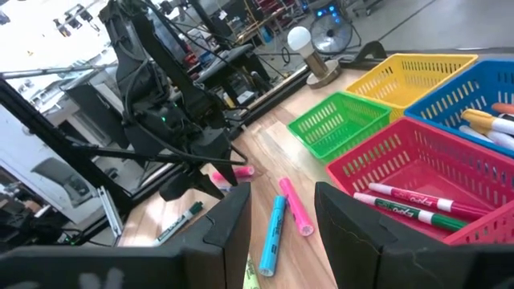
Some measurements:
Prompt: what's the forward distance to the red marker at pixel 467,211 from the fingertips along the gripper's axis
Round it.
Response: 10 cm

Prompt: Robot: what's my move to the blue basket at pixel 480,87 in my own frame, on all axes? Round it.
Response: right by 25 cm; up by 1 cm; forward by 21 cm

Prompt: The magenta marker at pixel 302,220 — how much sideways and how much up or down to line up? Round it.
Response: right by 4 cm; down by 14 cm

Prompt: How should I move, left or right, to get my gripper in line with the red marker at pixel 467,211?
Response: right

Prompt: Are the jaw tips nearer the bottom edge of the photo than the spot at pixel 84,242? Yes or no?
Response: no

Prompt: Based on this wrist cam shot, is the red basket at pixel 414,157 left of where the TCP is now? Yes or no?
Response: no

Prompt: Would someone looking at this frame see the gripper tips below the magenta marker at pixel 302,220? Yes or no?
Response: no

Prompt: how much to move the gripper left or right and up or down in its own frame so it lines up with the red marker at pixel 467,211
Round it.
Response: right by 17 cm; down by 8 cm

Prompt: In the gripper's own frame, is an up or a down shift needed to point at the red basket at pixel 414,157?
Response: down

